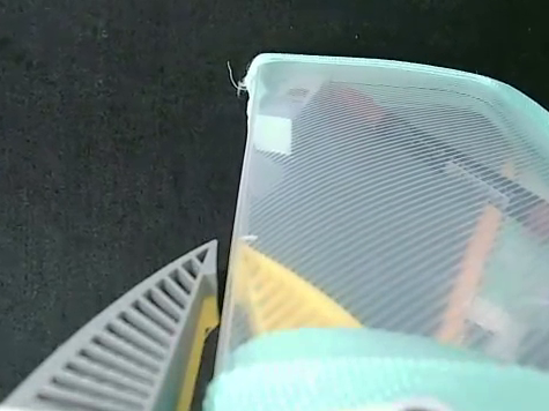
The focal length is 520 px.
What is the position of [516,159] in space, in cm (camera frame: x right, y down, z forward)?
(11.0, -2.1, 24.6)

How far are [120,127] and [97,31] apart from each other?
0.048 meters

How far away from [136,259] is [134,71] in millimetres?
96

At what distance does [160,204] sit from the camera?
267 mm

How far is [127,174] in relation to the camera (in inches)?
10.40

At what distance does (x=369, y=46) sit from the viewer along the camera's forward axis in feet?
0.844

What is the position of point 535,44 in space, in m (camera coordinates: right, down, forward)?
(0.128, -0.079, 0.260)

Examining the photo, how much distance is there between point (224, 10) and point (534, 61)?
0.154m

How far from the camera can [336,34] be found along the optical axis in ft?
0.839

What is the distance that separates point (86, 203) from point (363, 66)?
15.5 centimetres

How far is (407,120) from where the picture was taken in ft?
0.821

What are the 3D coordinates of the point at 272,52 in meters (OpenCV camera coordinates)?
(-0.001, -0.076, 0.256)

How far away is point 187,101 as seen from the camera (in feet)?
0.849

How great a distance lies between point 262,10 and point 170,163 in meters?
0.089

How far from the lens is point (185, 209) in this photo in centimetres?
26.8

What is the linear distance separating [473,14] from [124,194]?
0.195m

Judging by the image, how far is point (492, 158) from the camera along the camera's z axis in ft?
0.813

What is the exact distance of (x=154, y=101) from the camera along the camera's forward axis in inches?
10.17
